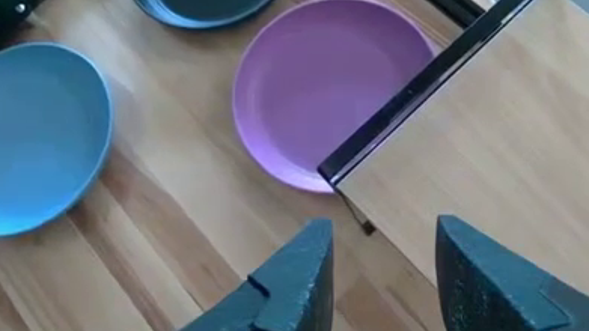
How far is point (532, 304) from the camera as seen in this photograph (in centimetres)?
6.4

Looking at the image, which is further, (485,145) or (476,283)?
(485,145)

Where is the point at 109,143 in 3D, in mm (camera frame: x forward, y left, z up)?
(487, 175, 21)

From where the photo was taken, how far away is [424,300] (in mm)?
415

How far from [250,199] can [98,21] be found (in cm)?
27.4

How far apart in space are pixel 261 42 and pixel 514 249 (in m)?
0.318

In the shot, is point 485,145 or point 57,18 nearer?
point 485,145

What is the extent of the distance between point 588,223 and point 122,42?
479 mm

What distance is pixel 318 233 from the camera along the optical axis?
9.4 cm

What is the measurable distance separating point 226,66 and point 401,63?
17.9 cm

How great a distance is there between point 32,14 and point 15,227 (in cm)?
25.1

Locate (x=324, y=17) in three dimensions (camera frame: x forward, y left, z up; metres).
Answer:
(0.490, -0.031, 0.150)

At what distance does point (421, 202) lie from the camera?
291 mm

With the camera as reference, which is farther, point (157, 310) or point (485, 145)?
point (157, 310)

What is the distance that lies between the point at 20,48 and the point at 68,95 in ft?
0.236

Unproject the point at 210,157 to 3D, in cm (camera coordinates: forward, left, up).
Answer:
(48.9, 8.0, 0.8)

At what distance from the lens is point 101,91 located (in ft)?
1.639

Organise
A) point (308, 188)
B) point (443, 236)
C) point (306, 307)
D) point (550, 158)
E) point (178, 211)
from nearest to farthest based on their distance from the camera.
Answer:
1. point (306, 307)
2. point (443, 236)
3. point (550, 158)
4. point (308, 188)
5. point (178, 211)

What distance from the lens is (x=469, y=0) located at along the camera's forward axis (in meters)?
0.461

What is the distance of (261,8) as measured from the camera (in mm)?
502

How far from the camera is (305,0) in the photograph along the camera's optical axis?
517mm

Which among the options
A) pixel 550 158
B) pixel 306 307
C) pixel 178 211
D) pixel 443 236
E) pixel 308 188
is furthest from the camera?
pixel 178 211

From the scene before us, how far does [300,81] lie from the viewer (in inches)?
19.24
